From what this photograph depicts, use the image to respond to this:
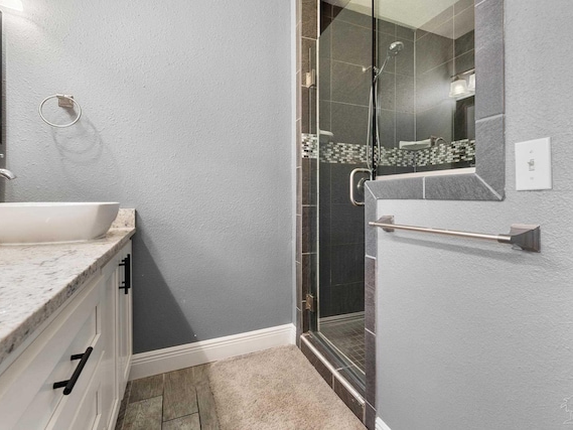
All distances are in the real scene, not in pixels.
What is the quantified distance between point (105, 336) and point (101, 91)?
1243 millimetres

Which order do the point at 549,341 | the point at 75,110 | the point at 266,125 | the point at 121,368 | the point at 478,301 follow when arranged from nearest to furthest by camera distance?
the point at 549,341 → the point at 478,301 → the point at 121,368 → the point at 75,110 → the point at 266,125

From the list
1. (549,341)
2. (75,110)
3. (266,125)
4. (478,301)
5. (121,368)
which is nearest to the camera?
(549,341)

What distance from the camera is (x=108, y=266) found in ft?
3.29

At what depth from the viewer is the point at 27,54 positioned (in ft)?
4.70

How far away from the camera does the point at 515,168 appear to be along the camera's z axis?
676mm

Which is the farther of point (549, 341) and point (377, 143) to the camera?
point (377, 143)

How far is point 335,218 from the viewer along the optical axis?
1971mm

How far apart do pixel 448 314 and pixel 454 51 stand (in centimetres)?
128

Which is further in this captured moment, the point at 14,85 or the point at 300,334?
the point at 300,334

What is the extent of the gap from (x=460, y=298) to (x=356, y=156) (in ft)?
3.82

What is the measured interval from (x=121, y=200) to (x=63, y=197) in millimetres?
250

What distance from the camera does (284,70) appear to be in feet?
6.25

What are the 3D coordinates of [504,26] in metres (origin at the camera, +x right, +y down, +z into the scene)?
(0.53, -0.46, 0.69)

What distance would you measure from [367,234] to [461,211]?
425 millimetres

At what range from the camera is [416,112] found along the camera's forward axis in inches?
62.5

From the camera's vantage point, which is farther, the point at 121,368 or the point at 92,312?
the point at 121,368

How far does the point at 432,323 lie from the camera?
90 centimetres

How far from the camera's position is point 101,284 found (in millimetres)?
910

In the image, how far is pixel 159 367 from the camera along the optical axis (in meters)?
1.67

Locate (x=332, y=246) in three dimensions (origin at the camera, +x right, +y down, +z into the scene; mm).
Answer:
(315, 210, 1960)

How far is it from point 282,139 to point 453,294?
54.9 inches

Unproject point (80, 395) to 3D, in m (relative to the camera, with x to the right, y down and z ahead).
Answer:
(-0.49, 0.43, 0.70)
